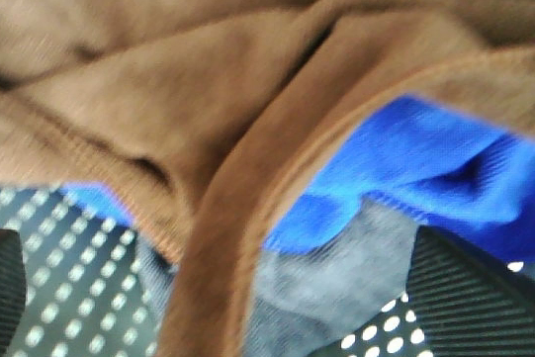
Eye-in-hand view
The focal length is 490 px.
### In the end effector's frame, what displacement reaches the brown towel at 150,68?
left 22 mm, then up 34 mm, then forward 66 mm

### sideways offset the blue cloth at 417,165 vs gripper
right 65 mm

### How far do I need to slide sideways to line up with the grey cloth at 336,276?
right 48 mm

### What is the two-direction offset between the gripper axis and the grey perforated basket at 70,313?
left 56 mm, then down 60 mm

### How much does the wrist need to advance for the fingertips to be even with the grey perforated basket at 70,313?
52 mm

